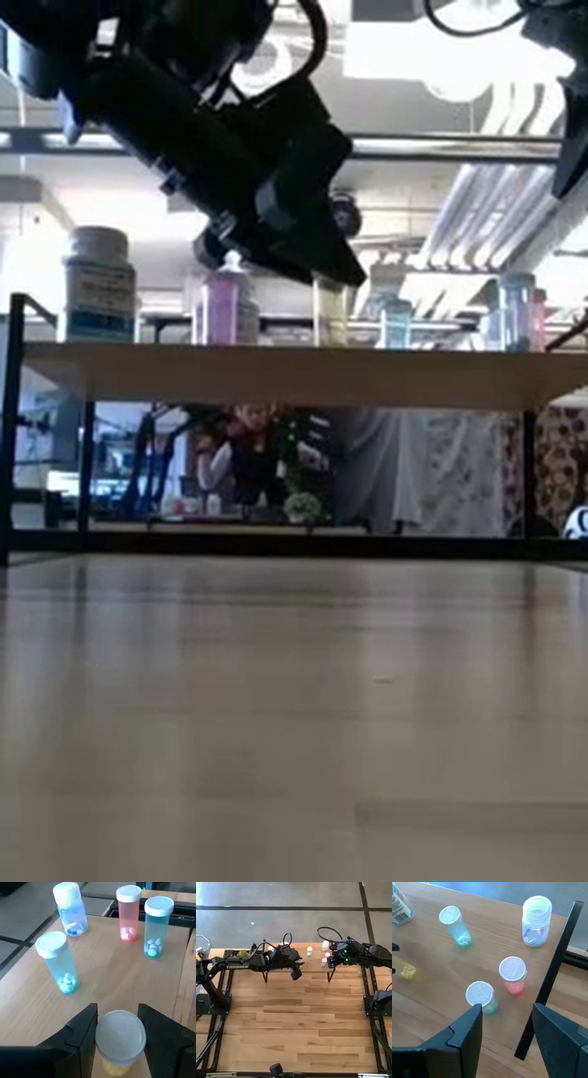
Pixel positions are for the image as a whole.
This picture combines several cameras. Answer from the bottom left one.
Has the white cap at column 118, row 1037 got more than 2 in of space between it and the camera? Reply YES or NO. YES.
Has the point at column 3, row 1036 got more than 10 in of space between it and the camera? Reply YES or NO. NO.
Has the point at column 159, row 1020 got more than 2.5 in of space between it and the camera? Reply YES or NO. YES.
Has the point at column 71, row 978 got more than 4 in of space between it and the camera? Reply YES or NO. YES.
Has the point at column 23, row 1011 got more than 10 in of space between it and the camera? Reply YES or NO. NO.
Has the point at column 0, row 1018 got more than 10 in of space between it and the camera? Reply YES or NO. NO.
